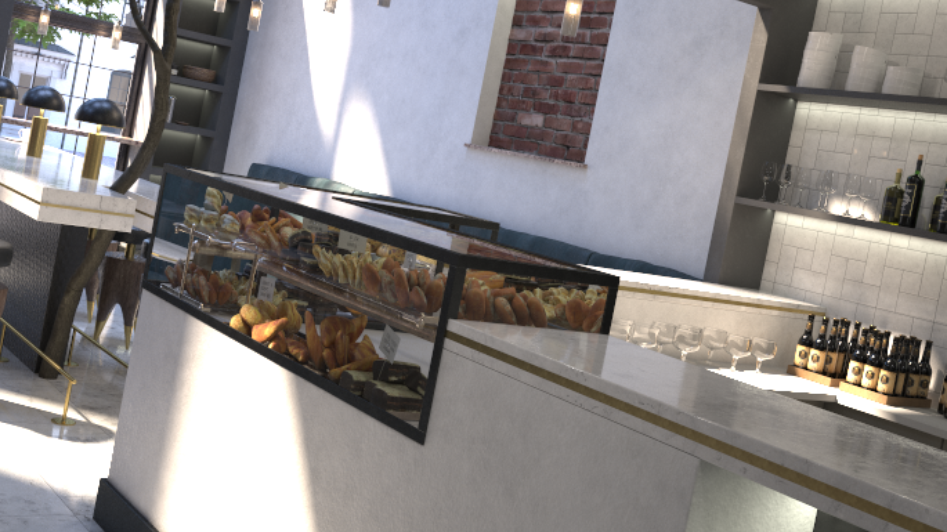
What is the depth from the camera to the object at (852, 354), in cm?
546.4
